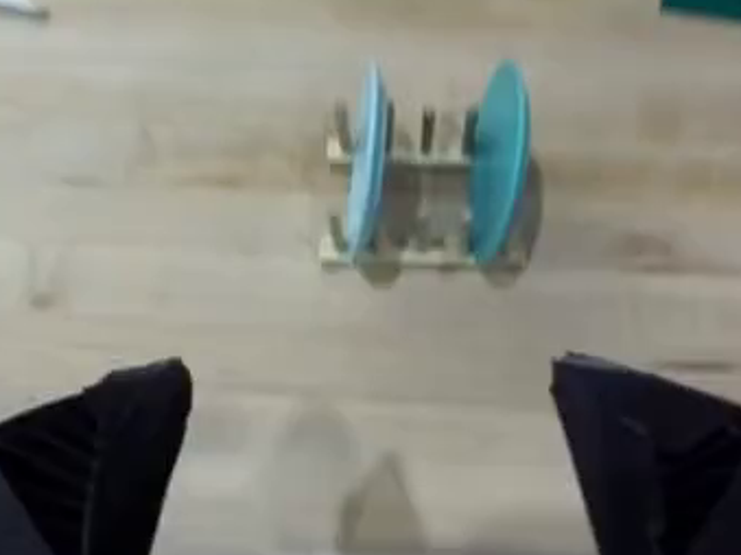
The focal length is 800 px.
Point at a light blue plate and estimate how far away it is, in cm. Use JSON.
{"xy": [503, 112], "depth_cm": 43.1}
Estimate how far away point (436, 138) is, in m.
0.525
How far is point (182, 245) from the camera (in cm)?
51.3
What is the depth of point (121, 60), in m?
0.556
